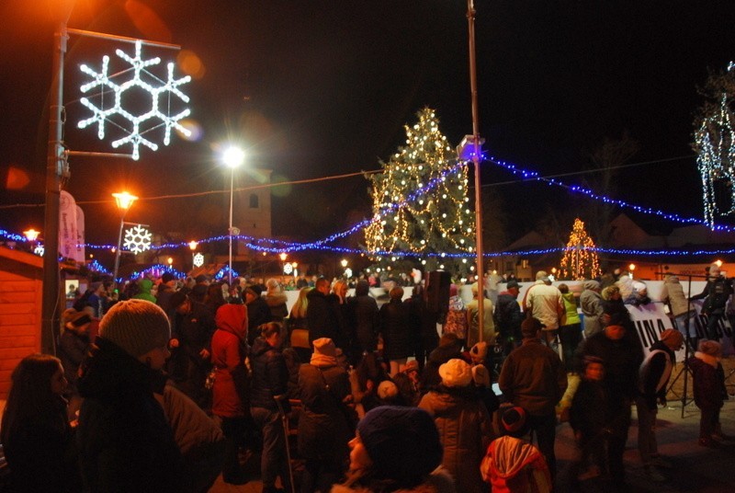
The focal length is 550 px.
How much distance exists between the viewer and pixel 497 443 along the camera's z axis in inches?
142

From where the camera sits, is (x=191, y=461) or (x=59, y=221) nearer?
(x=191, y=461)

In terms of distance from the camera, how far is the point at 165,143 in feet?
31.8

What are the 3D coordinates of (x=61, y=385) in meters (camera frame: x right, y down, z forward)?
(-1.99, 0.91, 3.58)

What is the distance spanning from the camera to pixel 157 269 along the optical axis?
98.3 feet

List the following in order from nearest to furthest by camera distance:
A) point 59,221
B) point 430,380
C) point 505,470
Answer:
1. point 505,470
2. point 430,380
3. point 59,221

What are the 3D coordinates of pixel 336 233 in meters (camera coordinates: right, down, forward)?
(-3.12, -1.35, 55.84)

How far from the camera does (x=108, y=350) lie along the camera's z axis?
2.24 m

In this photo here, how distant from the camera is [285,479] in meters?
5.55

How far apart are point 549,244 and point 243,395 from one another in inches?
1782

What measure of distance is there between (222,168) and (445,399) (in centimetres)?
4759

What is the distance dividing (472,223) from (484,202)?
51.8 feet

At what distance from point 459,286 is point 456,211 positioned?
14.6 meters

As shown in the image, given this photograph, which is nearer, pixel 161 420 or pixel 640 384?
pixel 161 420

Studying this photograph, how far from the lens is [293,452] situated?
6.11m

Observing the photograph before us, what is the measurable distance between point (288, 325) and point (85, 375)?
27.1 feet

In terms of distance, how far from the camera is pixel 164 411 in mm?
2629

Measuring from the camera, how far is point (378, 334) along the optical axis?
9.54 meters

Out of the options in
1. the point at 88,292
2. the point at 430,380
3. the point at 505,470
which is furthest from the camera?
the point at 88,292

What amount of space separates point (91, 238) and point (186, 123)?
95.5 feet

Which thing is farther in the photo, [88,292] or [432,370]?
[88,292]

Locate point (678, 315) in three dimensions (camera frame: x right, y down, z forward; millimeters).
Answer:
(7146, 1594, 12648)

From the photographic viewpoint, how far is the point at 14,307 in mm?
9680
